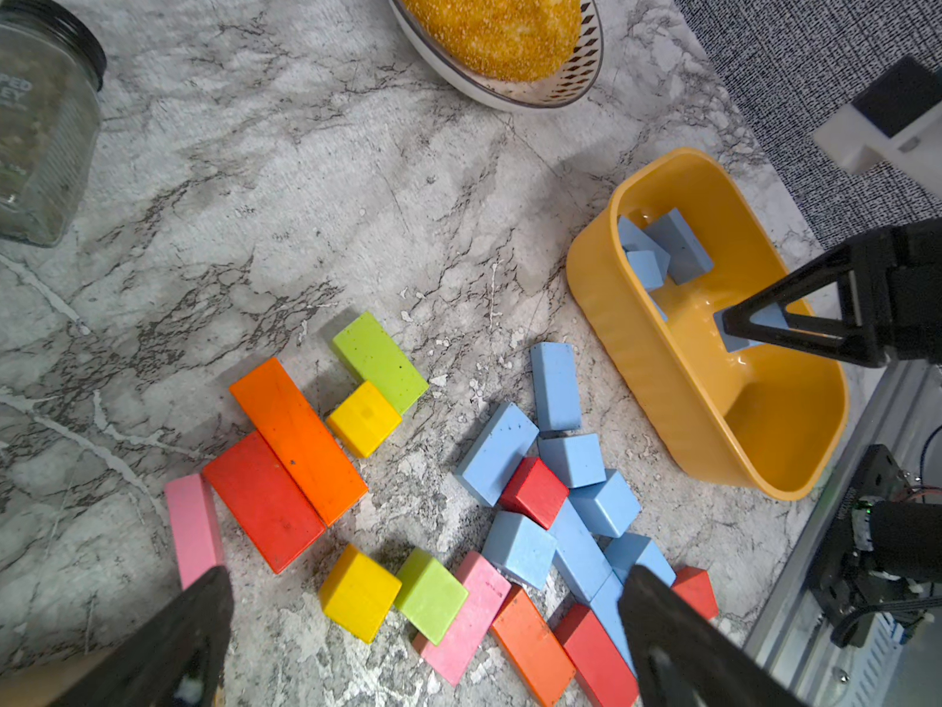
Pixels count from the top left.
Operator: Which of the yellow cube seen at (358, 590) and the spice jar is the more distant one from the gripper's fingertips?
Robot: The spice jar.
Operator: Horizontally in the photo, is the path from the yellow cube seen at (358, 590) to the yellow tray seen at (747, 413) to the right or to the left?
Robot: Right.
Operator: Depth relative to the camera, the yellow tray seen at (747, 413) vs the yellow cube seen at (358, 590): closer or farther?
Robot: Farther.
Operator: Which vertical direction in the image is the spice jar from the yellow tray seen at (747, 413)? Answer up or down.
Robot: Up.
